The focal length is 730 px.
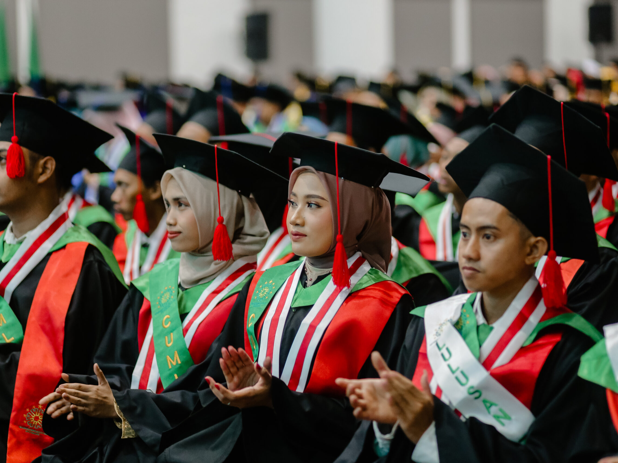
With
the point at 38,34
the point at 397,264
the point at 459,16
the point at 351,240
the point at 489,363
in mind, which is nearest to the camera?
the point at 489,363

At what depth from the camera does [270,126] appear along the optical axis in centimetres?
867

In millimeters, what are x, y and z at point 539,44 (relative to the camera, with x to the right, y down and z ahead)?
(6421, -5230, 20568)

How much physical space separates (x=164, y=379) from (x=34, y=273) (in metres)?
0.84

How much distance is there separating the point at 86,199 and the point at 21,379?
315cm

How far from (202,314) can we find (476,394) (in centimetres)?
125

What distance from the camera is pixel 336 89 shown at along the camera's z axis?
37.2 feet

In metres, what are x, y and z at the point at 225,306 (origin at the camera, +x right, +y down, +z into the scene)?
(-0.34, 0.31, 3.02)

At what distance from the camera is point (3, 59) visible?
14.8 meters

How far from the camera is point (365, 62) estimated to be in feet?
55.0

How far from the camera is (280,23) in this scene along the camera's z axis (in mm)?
18302

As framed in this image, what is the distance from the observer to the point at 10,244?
341cm

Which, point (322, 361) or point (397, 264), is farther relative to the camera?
point (397, 264)

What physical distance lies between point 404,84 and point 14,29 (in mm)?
8754

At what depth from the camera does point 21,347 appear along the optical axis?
10.5 feet

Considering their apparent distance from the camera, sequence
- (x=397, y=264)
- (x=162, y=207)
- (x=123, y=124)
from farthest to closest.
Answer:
(x=123, y=124) → (x=162, y=207) → (x=397, y=264)

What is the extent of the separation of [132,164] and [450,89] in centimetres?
668

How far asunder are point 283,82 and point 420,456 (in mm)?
16933

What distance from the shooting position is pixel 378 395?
2104mm

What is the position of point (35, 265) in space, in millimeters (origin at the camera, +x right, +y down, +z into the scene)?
(-1236, 152, 3297)

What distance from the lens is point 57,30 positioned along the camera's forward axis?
15.7 meters

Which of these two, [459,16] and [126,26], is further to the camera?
[459,16]

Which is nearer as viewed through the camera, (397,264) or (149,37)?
(397,264)
